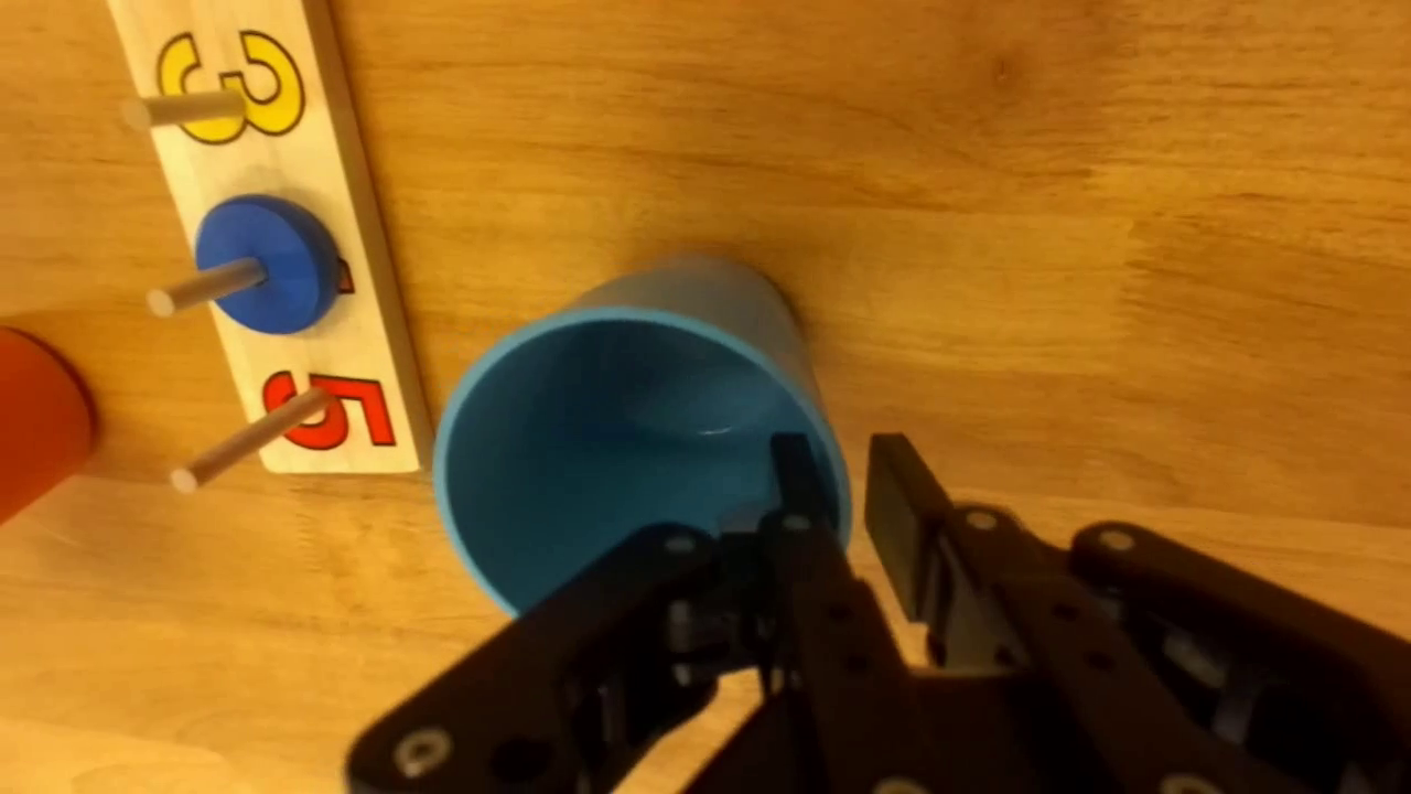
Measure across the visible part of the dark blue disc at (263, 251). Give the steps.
Real size ≈ 3.7 cm
Opposite edges: (237, 197), (303, 330)
Apparent size = √((303 − 237)² + (330 − 197)²) = 148 px
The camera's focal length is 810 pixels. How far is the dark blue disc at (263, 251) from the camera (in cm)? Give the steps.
Depth = focal length × real size / apparent size = 810 × 3.7 / 148 = 20.2 cm
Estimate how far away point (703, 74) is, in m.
0.20
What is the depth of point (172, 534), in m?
0.29
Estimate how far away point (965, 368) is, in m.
0.21
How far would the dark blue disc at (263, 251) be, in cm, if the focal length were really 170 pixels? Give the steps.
Depth = focal length × real size / apparent size = 170 × 3.7 / 148 = 4.2 cm
